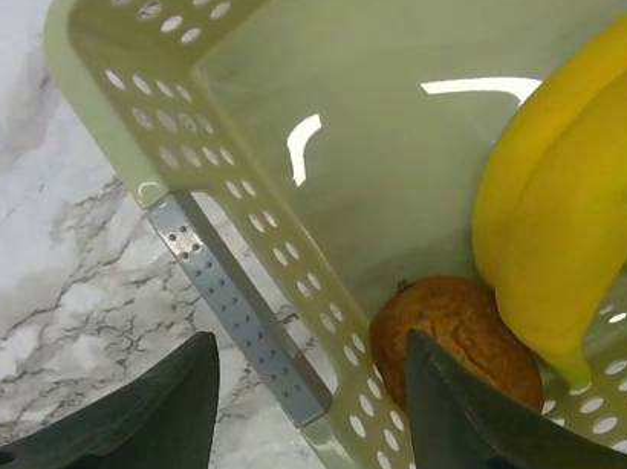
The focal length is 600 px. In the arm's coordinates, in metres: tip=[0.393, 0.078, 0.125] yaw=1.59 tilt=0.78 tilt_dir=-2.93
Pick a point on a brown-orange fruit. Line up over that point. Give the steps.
Brown-orange fruit: pixel (450, 329)
Spot straight below the gripper: (367, 286)
Offset right in the image ≈ 0.034 m
Offset up in the image ≈ -0.009 m
Image right, in the arm's axes = (cos(yaw), sin(yaw)) = (cos(1.59), sin(1.59)) = (-0.019, 1.000)
Image up, in the arm's axes = (-sin(yaw), cos(yaw)) = (-1.000, -0.019)
Move = offset right × image right + offset up × image up = 0.034 × (-0.019, 1.000) + (-0.009) × (-1.000, -0.019) = (0.008, 0.034) m
Goal = tip + move = (0.393, 0.078) + (0.008, 0.034) = (0.401, 0.112) m
Distance to move = √(0.008² + 0.034²) = 0.035 m
Lined up to begin with (within 0.02 m)? 0.035 ≥ 0.02, so no
